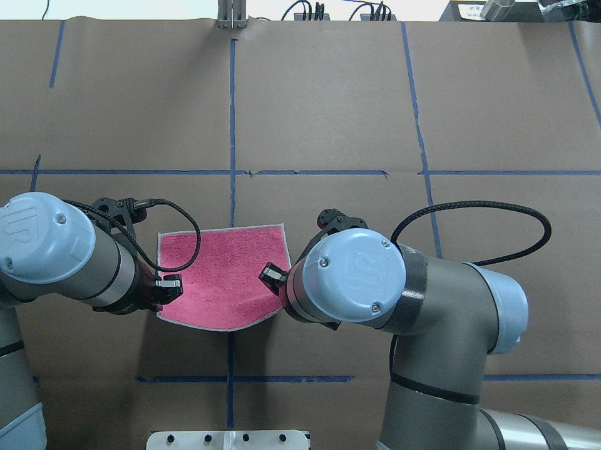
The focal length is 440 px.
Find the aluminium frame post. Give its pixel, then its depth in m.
(231, 14), 0.989 m
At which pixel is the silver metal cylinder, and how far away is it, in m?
(494, 10), 1.079 m
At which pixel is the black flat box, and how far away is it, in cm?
(455, 11), 110.1 cm
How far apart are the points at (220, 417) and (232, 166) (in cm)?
47.3
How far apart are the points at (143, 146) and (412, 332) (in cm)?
69.4
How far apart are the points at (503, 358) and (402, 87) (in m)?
0.589
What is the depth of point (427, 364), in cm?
37.3
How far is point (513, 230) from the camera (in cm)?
85.8
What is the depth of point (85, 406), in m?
0.738
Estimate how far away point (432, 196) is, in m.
0.882
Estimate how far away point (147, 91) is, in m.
0.971
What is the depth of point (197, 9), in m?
1.197
